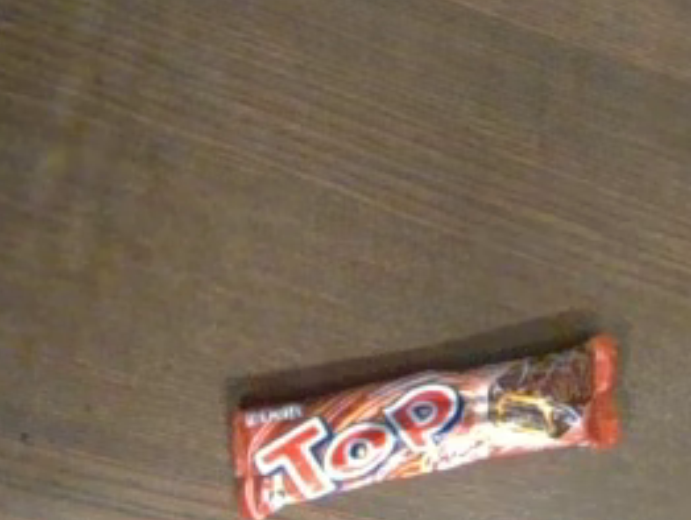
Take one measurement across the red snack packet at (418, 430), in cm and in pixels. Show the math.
True size ≈ 17.4 cm
Endpoints: (236, 468), (610, 391)
Size in the image = sqrt((610 - 236)^2 + (468 - 391)^2) = 382 px
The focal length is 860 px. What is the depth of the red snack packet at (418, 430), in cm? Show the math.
Distance from the camera = focal length * true size / size in the image = 860 * 17.4 / 382 = 39.2 cm
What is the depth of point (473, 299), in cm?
40.3
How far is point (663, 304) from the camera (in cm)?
41.8
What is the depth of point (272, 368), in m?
0.389
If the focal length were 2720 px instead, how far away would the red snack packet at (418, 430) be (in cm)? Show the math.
Distance from the camera = focal length * true size / size in the image = 2720 * 17.4 / 382 = 123.9 cm
